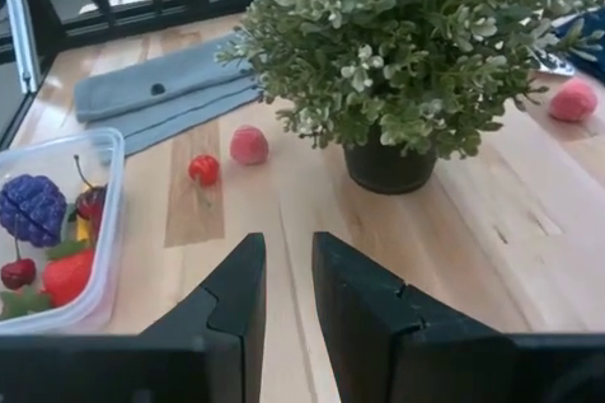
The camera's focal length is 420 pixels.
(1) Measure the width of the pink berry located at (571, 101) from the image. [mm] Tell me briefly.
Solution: Approximately 29 millimetres.
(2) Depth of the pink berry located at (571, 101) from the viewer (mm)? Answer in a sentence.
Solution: The camera is 320 millimetres from the pink berry located at (571, 101).
